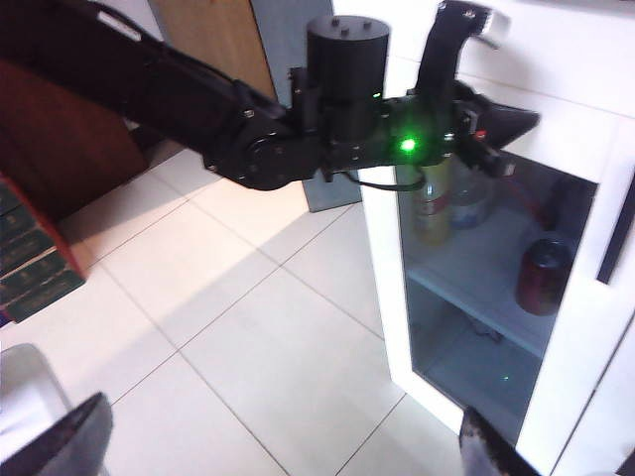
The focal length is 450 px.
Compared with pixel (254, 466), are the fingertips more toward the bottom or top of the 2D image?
top
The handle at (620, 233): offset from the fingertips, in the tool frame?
right: 276mm, down: 133mm and forward: 300mm
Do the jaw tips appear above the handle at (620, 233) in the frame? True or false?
false
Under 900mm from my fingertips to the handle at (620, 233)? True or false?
true
